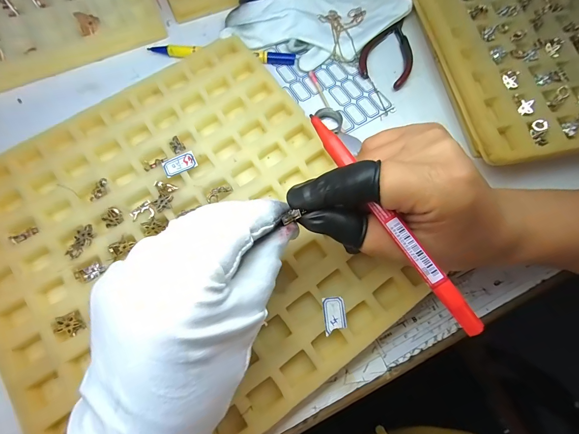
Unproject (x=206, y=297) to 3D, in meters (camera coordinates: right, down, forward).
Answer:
(-0.030, 0.029, 0.111)

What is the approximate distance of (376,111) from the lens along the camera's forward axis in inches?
10.68

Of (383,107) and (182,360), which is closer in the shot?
(182,360)

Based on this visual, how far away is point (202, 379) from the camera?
117 millimetres

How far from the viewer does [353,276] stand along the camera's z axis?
20.6cm

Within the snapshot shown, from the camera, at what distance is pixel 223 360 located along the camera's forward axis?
0.413 feet

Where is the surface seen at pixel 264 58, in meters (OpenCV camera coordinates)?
(-0.023, -0.147, 0.282)

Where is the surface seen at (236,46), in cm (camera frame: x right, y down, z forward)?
(-4.5, -14.6, 26.1)

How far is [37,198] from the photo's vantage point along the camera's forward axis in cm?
22.3

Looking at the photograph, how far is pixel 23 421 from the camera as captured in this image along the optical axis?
0.573 feet

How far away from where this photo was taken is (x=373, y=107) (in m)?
0.272

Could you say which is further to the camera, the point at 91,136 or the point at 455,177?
the point at 91,136

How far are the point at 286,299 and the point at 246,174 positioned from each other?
3.86 inches

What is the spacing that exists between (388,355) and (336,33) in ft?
0.919

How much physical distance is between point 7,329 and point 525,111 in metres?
0.395

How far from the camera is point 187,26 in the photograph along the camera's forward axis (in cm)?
30.2

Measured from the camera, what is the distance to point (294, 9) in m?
0.296

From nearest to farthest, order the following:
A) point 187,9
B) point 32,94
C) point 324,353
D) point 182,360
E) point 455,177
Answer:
1. point 182,360
2. point 455,177
3. point 324,353
4. point 32,94
5. point 187,9

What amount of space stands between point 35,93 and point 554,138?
427mm

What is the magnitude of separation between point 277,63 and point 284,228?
20.0 centimetres

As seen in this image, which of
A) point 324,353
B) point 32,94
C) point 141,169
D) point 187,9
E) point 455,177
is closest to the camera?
point 455,177

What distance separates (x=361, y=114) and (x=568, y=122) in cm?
15.5
